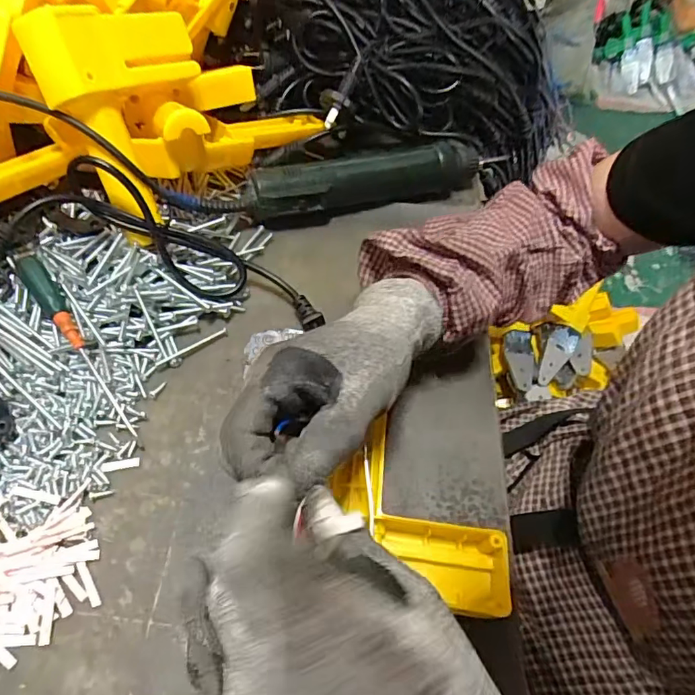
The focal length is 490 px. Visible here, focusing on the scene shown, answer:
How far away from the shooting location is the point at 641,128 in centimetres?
212.3

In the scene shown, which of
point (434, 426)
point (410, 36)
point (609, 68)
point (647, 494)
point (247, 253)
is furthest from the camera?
point (609, 68)

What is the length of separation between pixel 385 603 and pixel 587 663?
31.3cm

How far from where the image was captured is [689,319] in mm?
292

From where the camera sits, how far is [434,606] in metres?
0.18

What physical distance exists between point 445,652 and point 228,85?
1.413 ft

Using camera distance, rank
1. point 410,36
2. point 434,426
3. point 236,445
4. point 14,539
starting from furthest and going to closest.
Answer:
point 410,36 → point 434,426 → point 14,539 → point 236,445

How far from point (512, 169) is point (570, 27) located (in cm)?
159.8

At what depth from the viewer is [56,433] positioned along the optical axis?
286 millimetres

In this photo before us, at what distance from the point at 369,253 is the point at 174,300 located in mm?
145

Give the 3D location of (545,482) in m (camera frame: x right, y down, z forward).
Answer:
(0.177, 0.123, 0.453)

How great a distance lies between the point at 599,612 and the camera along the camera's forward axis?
0.36m

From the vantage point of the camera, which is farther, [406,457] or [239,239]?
[239,239]

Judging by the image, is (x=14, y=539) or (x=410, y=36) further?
(x=410, y=36)

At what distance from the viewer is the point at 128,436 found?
0.30 meters

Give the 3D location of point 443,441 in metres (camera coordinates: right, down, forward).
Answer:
(0.062, 0.063, 0.326)

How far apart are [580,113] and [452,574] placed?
219.6 cm

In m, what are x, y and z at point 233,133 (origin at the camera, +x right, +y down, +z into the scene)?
(-0.102, -0.186, 0.434)

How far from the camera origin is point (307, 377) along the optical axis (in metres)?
0.23

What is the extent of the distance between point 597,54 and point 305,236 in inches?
88.12

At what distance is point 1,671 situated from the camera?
8.63 inches

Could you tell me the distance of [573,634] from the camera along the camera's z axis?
1.237 ft

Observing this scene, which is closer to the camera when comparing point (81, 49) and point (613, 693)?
point (81, 49)
